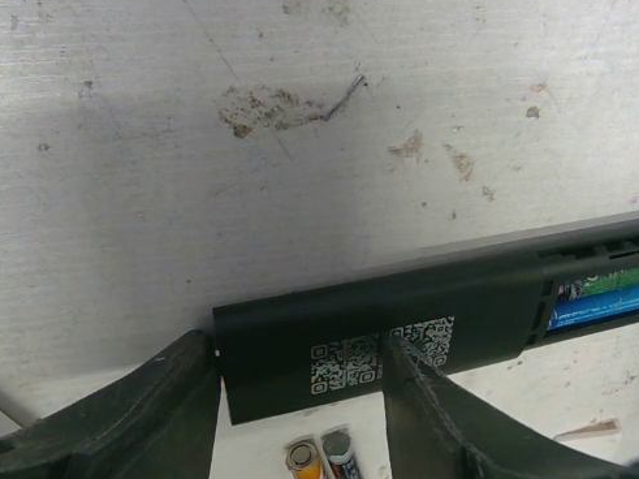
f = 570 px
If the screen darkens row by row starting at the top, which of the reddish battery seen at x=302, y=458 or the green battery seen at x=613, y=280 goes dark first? the green battery
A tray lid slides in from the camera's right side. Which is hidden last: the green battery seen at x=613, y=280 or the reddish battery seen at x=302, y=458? the reddish battery
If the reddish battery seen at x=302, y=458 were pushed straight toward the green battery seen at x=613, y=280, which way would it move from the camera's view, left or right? right
